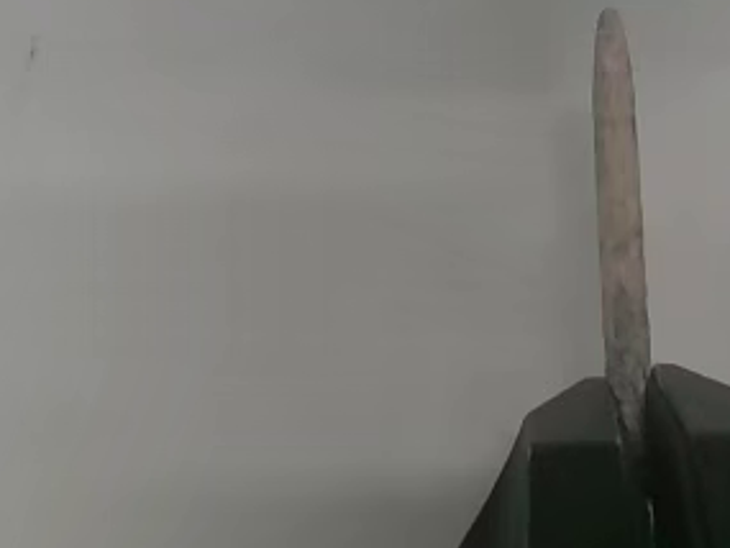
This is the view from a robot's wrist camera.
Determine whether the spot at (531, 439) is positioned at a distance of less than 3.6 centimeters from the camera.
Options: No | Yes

No

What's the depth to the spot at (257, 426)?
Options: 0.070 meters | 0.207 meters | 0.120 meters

0.120 meters

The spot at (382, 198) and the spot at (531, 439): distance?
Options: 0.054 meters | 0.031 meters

0.054 meters

